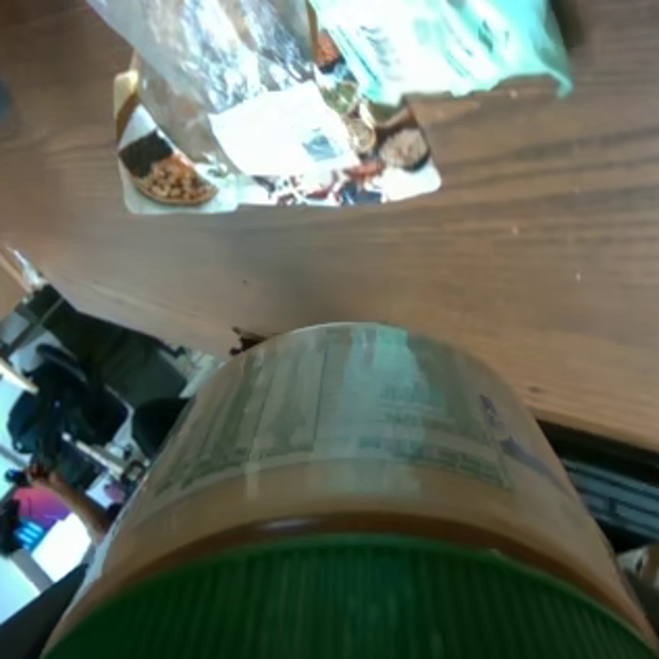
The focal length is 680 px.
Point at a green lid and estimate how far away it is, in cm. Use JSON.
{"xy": [323, 630], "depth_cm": 5.1}
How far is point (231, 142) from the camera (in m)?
0.267
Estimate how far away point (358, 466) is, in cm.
6.7
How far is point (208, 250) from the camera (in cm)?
46.0
